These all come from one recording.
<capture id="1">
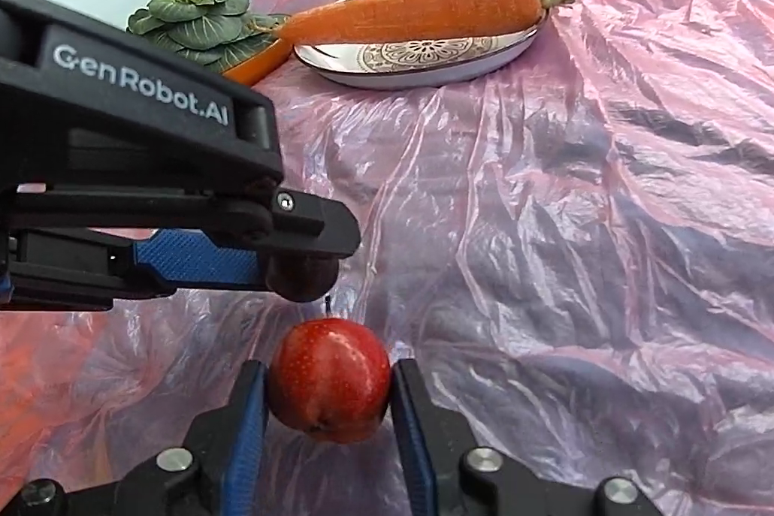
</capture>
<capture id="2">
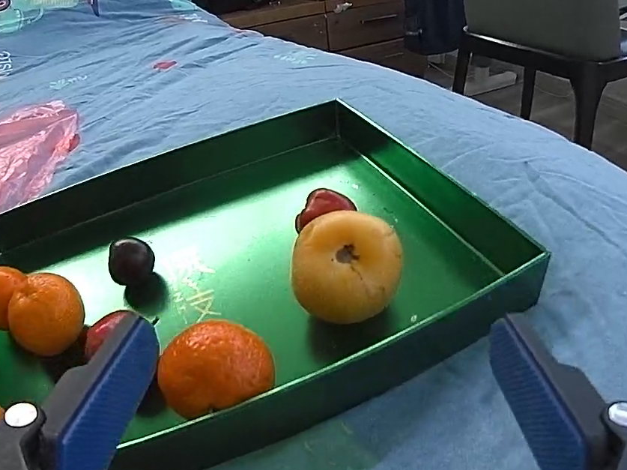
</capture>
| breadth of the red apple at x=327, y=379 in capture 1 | 30 mm |
